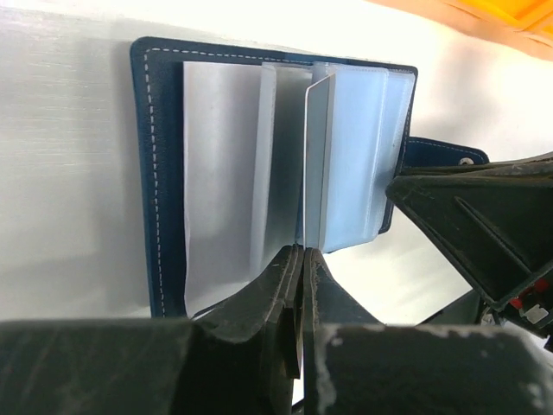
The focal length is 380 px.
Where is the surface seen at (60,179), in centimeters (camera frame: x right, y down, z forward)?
(-6.6, -0.9, 12.3)

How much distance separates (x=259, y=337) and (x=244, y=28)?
0.396ft

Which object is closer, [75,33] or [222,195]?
[75,33]

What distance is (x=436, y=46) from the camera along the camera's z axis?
0.22 m

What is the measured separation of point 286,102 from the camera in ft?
0.51

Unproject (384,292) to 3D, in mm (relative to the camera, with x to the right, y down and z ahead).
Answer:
(81, 64, 276)

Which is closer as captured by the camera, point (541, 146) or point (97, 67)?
point (97, 67)

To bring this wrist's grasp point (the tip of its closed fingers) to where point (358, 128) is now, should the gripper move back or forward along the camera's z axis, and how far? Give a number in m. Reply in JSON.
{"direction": "forward", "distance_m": 0.030}

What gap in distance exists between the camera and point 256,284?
0.10 metres

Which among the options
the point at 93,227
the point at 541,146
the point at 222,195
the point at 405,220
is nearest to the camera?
the point at 93,227

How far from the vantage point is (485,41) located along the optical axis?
250 millimetres

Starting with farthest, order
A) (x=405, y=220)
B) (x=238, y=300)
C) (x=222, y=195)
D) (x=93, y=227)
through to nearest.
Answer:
(x=405, y=220) → (x=222, y=195) → (x=93, y=227) → (x=238, y=300)

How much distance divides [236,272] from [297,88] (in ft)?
0.28

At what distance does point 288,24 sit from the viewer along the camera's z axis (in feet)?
0.50

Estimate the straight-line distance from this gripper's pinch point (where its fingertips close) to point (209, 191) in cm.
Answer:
4.5

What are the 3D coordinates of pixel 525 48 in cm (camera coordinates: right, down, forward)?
(20.9, -13.3, 29.3)

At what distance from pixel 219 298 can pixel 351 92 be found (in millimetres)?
111

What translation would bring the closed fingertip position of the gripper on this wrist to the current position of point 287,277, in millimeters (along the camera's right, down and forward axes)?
(-8, 1, -42)

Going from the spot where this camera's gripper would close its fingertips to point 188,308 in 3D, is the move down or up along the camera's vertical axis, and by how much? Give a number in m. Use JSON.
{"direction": "down", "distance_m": 0.024}

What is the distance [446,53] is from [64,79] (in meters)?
0.21

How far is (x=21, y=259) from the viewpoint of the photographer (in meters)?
0.12

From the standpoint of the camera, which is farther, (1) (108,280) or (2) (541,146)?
(2) (541,146)

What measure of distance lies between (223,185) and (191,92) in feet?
0.12

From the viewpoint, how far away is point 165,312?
0.15m

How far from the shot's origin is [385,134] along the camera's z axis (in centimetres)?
19.4

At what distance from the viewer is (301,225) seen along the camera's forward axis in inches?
7.05

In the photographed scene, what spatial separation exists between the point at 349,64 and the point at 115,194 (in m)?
0.12
